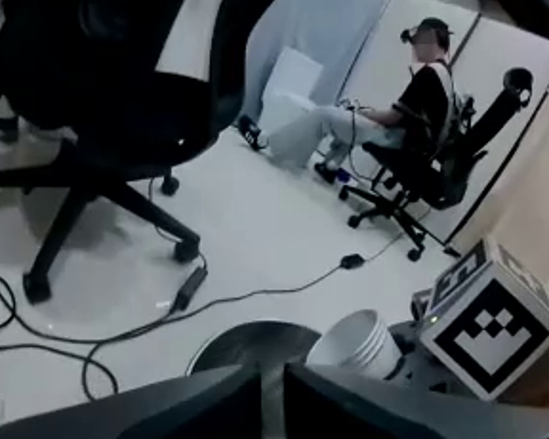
1. For this photo, is the surface at <16, 147> or the surface at <161, 56> closer to the camera?
From the camera's viewpoint, the closer of the surface at <16, 147> and the surface at <161, 56> is the surface at <161, 56>.
2. Camera-to-surface at <124, 304> range?
The range from the camera to the surface at <124, 304> is 592mm.
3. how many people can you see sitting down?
there's one person sitting down.
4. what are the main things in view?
office chairs, a seated person, black cables, a white bucket-like container, a cube with black and white markers, gripper jaws
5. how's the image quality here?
a bit soft and grainy, with a cool tint
6. Which is further into the scene, the surface at <58, 317> or the office chair near <164, 16>?
Of the surface at <58, 317> and the office chair near <164, 16>, the one sitting further away is the surface at <58, 317>.
7. quick check: the surface at <313, 283> or the surface at <458, 84> closer to cam?
Between the surface at <313, 283> and the surface at <458, 84>, the one closer to the camera is the surface at <313, 283>.
